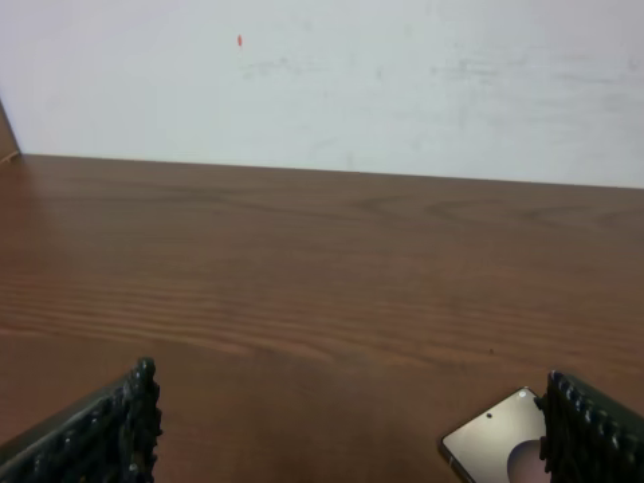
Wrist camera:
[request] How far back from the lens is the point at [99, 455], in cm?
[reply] 7.7 cm
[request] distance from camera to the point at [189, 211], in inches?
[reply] 20.9 in
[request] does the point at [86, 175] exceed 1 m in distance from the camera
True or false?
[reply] false
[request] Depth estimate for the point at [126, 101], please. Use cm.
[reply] 63.0 cm
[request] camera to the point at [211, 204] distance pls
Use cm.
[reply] 54.8 cm
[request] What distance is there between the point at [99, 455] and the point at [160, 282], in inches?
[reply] 13.9 in
